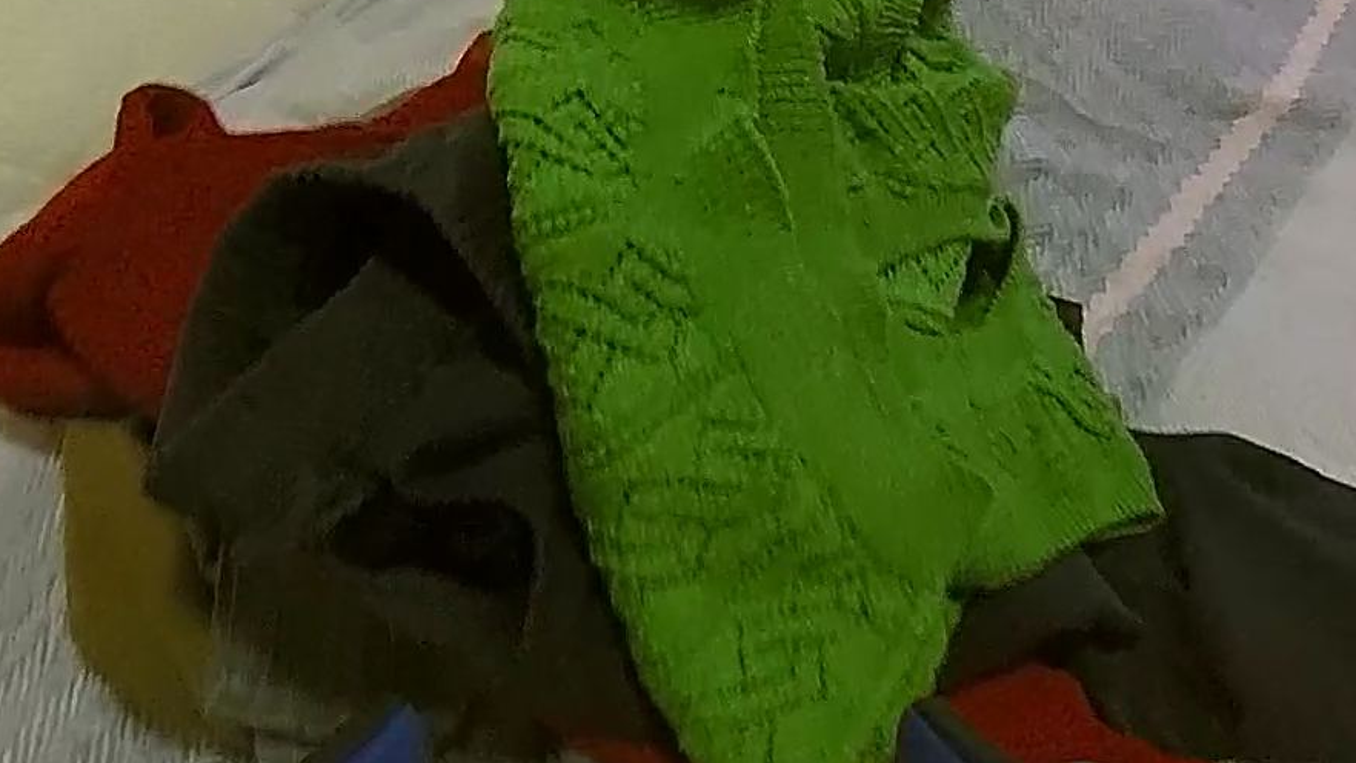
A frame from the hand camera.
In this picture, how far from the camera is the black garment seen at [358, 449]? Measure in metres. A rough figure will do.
0.37 m.
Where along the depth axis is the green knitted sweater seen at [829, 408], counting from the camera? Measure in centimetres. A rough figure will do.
43 cm.
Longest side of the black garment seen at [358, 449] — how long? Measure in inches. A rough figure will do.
8 in.
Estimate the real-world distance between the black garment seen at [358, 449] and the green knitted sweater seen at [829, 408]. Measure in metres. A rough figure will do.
0.17 m.
